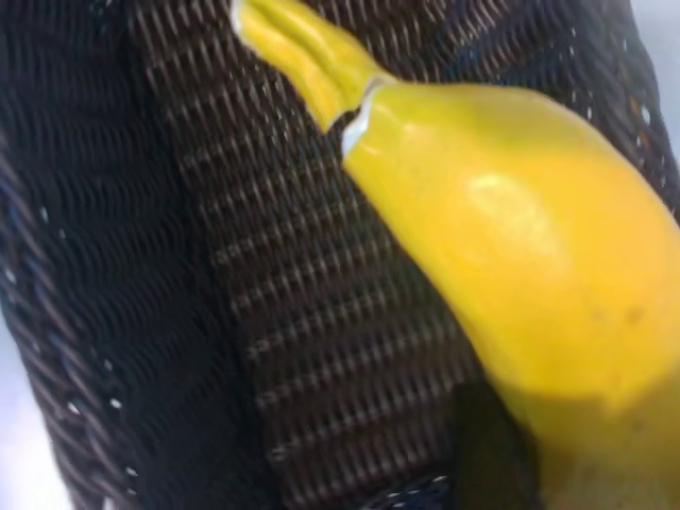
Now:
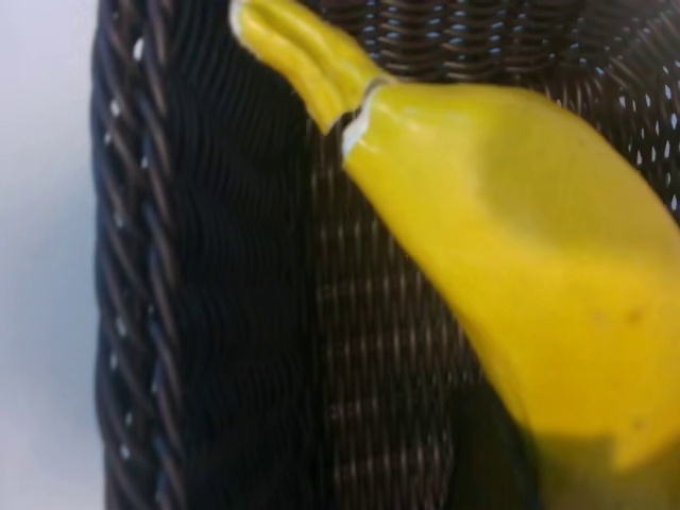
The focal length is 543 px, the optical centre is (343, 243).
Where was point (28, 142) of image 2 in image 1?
out of view
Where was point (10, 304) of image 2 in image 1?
out of view
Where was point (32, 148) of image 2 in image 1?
out of view
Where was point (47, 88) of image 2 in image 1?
out of view
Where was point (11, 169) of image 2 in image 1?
out of view
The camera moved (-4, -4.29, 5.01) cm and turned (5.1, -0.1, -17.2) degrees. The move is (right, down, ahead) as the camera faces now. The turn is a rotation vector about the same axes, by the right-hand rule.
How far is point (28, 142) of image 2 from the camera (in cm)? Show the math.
Match in image 1: out of view, so can't triangulate
Depth: about 22.5 cm
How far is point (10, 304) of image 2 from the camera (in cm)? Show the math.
Match in image 1: out of view, so can't triangulate
Depth: about 21.8 cm
